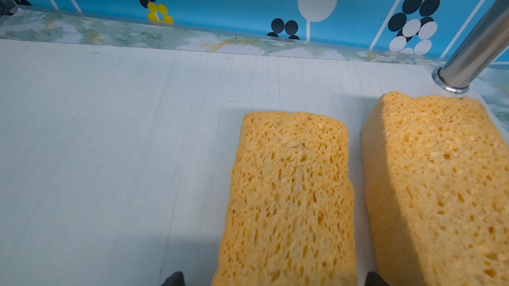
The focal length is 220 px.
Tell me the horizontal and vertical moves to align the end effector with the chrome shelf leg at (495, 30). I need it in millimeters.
156 right / 93 up
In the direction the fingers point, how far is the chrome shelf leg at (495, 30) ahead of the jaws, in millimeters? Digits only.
109
